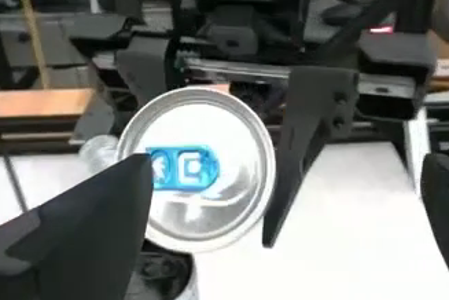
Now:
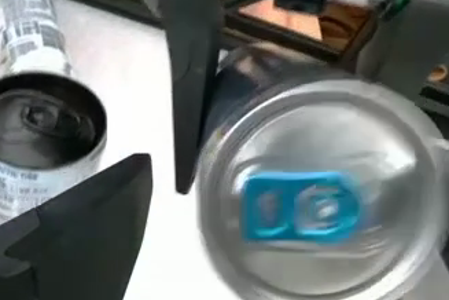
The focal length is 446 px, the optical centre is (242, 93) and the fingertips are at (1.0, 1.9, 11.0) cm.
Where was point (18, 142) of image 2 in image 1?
[139, 292]
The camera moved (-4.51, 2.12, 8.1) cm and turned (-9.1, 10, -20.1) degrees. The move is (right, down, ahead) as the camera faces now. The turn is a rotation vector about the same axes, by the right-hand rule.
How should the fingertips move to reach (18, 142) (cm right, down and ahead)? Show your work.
In image 1: (139, 292)
Lens distortion: small
With the camera's turn undone = (139, 292) rotated by (9.1, -10, 20.1) degrees = (9, 163)
Parallax in y = 163 - 142 = 21 px
Pixels from centre = 163 - 93 = 70 px
Depth = (focal length · move down - pixels from centre · move ahead) / parallax = (446 · 2.12 - 70 · 8.1) / 21 = (945.52 - 567) / 21 = 378.52 / 21 = 18.0 cm
Right of the camera = (x - centre x) · depth / focal length = (18 - 242) · 18.0 / 446 = -9.0 cm
Down from the camera = (y - centre y) · depth / focal length = (142 - 93) · 18.0 / 446 = 2.0 cm
From the fingertips = (right, down, depth) - fingertips = (-9.0, 2.0, 18.0) - (1.0, 1.9, 11.0) = (-10.0, 0.1, 7.0) cm
Would closing now pinch that exact spot? no
